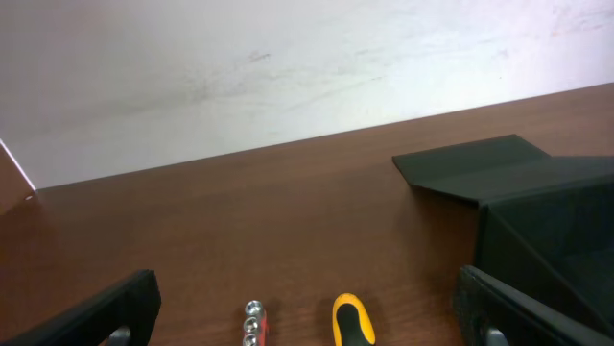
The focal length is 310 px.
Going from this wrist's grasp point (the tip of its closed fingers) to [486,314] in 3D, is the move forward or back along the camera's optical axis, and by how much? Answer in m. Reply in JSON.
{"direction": "back", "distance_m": 0.017}

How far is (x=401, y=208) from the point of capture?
39.4 centimetres

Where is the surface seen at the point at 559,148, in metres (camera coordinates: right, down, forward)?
(0.368, -0.037, 0.451)

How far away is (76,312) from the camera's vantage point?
6.6cm

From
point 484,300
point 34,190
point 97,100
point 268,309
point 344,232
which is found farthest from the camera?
point 34,190

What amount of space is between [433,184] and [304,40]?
330mm

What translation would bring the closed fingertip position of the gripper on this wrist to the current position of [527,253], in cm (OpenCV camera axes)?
(15.2, 2.1, 11.8)

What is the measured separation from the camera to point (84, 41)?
1.700ft

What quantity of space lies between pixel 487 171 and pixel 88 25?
0.661 m

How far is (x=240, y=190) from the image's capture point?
0.494 m

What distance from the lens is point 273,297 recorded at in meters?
0.305

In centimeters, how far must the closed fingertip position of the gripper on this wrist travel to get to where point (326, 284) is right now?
22.8

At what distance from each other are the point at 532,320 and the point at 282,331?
24.5 centimetres

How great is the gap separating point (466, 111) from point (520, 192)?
0.410m

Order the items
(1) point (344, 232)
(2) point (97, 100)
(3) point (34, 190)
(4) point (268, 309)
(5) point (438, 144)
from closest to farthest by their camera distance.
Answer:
1. (4) point (268, 309)
2. (1) point (344, 232)
3. (5) point (438, 144)
4. (2) point (97, 100)
5. (3) point (34, 190)

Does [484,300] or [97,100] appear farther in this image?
[97,100]

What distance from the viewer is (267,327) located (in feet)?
0.891

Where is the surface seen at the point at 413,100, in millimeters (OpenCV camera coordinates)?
(206, -145, 614)

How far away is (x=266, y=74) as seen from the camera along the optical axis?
0.567 m

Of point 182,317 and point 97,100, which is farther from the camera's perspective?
point 97,100

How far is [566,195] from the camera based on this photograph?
257mm

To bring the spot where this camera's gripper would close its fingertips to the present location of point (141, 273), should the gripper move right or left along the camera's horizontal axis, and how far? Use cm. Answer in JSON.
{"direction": "left", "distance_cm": 4.7}

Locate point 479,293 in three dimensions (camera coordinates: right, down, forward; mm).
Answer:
(45, 32, 82)

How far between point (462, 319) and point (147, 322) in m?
0.091

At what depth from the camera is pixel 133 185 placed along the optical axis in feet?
1.882

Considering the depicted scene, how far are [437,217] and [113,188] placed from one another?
1.827 ft

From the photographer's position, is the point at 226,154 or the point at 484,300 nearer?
the point at 484,300
